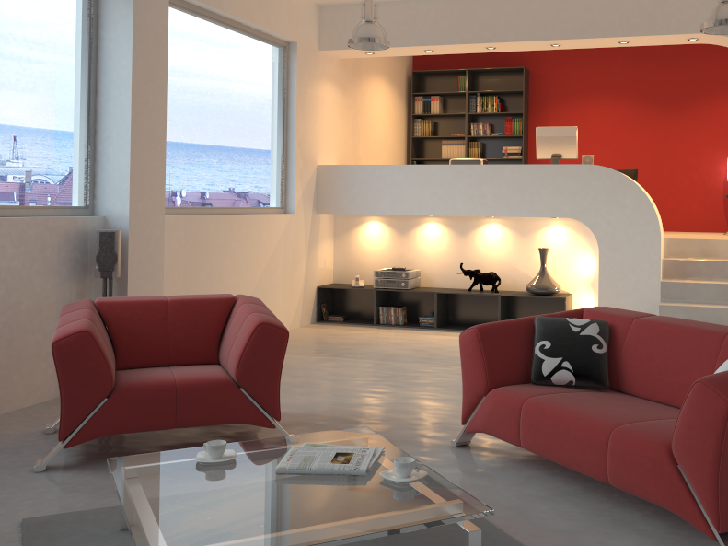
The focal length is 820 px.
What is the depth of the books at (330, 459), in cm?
319.7
